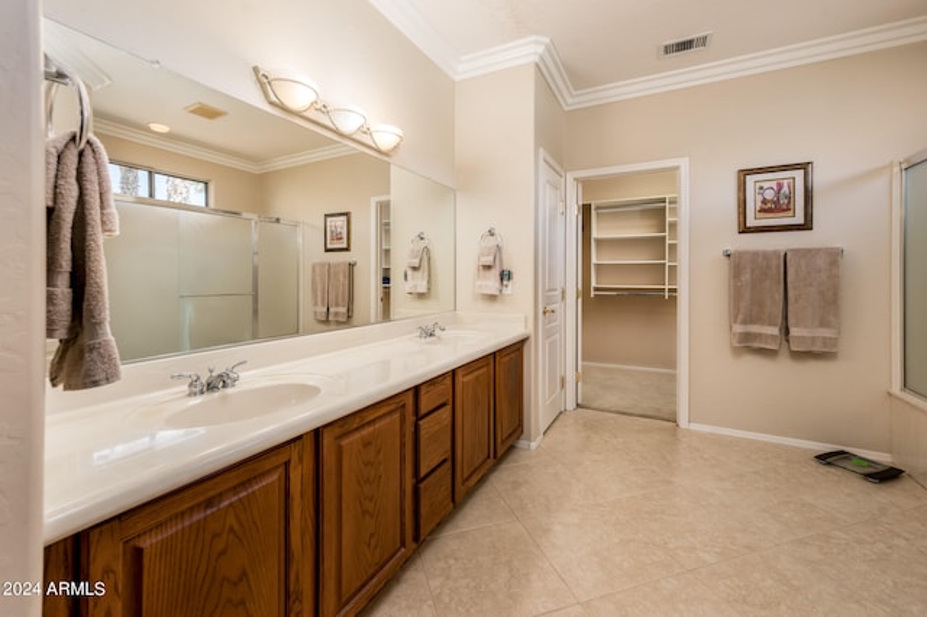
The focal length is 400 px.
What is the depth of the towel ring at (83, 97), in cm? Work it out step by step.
Edges: (45, 53), (87, 139)
Actual size ~ 16.3 cm
Size in the image = sqrt((87 - 45)**2 + (139 - 53)**2) = 96 px
Depth = focal length * actual size / size in the image = 400 * 16.3 / 96 = 67.9 cm
